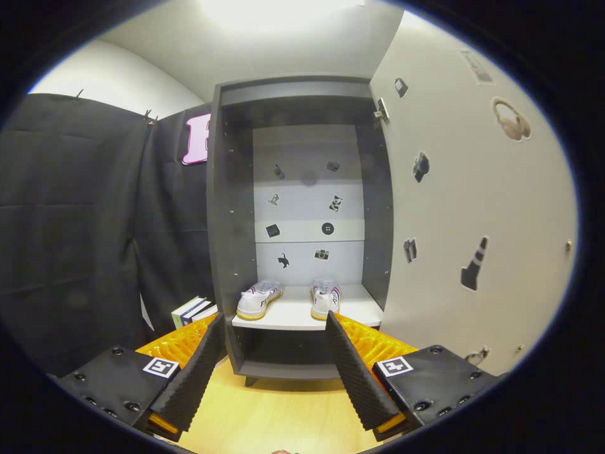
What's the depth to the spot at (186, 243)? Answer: 0.764 m
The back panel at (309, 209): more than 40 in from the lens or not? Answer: Nope
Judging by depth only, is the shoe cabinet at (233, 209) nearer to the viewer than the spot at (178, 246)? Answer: Yep
